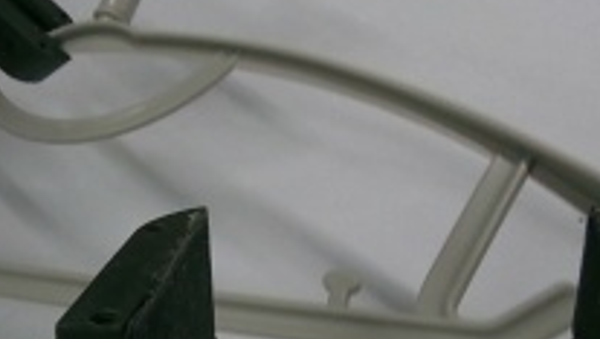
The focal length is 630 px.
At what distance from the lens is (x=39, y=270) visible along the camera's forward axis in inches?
9.80

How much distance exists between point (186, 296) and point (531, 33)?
0.290m

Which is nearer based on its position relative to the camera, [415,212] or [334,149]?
[415,212]

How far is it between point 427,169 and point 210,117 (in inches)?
4.14

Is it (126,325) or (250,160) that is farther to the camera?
(250,160)

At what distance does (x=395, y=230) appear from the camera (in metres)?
0.248

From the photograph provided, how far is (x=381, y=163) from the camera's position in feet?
0.896

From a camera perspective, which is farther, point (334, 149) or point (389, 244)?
point (334, 149)

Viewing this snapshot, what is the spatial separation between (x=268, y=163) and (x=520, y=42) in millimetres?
149

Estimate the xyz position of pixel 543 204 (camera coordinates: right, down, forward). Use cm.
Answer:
(9.9, 1.4, 25.0)

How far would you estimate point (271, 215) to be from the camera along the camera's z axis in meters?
0.258

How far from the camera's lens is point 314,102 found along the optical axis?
303 millimetres

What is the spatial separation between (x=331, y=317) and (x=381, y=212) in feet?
0.169

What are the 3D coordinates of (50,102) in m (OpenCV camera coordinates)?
(-0.121, -0.032, 0.319)

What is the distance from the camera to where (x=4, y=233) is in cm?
26.4

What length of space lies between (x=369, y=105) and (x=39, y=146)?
15.4cm

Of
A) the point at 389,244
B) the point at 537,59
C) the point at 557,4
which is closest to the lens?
the point at 389,244

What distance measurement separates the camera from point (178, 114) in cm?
30.5

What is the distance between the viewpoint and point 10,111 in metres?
0.291

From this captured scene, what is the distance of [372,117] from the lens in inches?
11.55

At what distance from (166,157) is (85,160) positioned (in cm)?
3.7

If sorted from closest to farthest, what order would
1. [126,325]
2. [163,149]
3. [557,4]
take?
[126,325]
[163,149]
[557,4]

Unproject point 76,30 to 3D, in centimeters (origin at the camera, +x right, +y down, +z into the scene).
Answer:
(-8.5, -5.3, 25.2)
